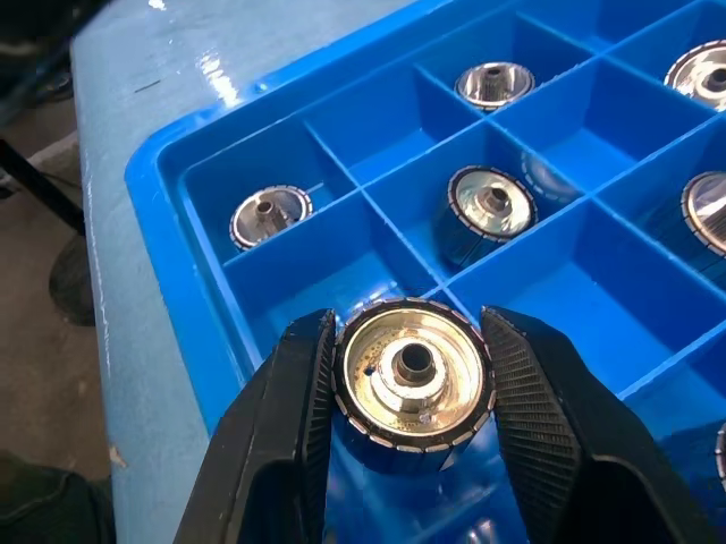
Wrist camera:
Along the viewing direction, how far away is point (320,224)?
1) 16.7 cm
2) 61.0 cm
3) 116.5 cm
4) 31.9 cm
1
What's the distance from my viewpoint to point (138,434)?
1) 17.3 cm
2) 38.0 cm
1
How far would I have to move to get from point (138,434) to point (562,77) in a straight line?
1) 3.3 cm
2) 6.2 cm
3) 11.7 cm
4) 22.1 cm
4
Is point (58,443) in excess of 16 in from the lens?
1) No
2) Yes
2
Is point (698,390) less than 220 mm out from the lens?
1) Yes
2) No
1
